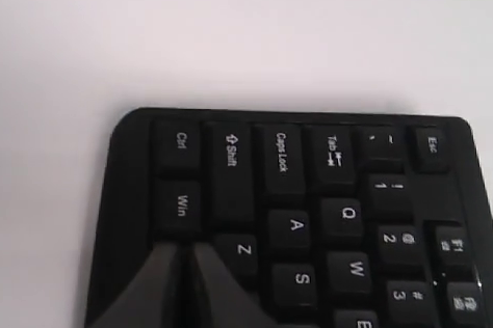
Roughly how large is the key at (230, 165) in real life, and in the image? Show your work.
Real size ≈ 3.9 cm
Edge pixels: (229, 123), (233, 224)
Apparent size = √((233 − 229)² + (224 − 123)²) = 101 px
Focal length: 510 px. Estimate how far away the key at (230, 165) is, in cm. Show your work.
Depth = focal length × real size / apparent size = 510 × 3.9 / 101 = 19.7 cm
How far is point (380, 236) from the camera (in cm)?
17.8
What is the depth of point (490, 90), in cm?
23.5
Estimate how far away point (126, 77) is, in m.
0.22
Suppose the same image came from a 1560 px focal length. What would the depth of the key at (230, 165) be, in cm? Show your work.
Depth = focal length × real size / apparent size = 1560 × 3.9 / 101 = 60.2 cm
